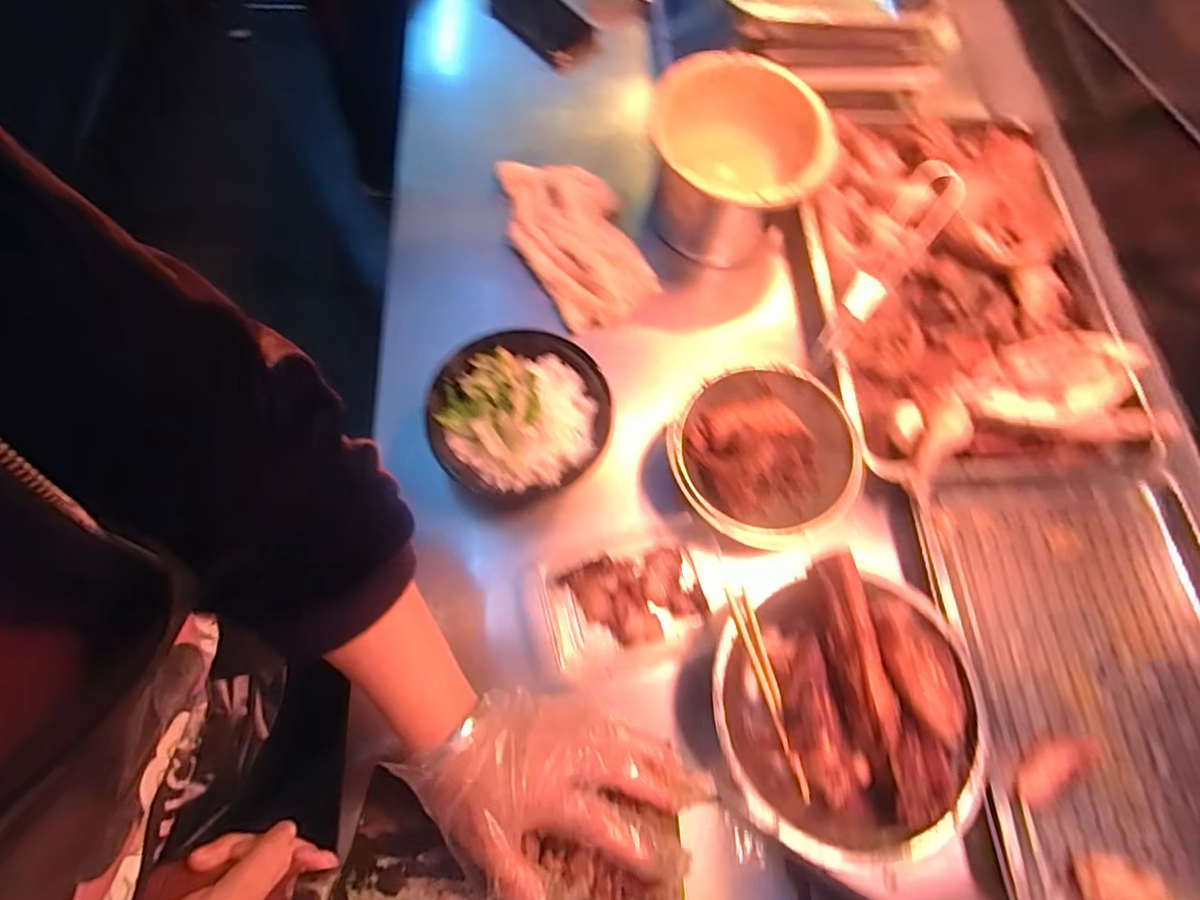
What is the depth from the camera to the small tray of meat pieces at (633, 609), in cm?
53.0
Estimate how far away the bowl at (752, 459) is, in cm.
55.3
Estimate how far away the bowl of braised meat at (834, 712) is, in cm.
46.6
